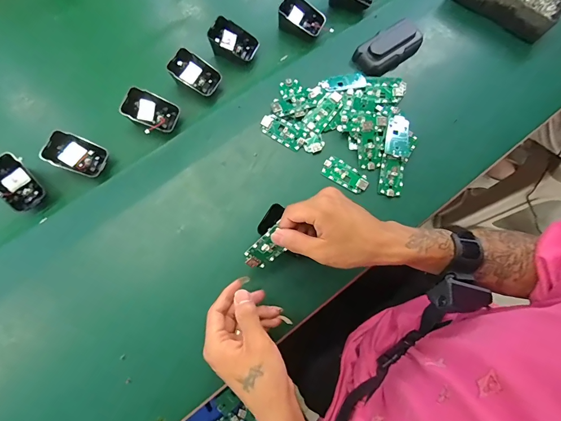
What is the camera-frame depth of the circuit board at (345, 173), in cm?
44.5
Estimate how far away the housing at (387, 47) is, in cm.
48.9
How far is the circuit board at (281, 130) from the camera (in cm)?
45.1
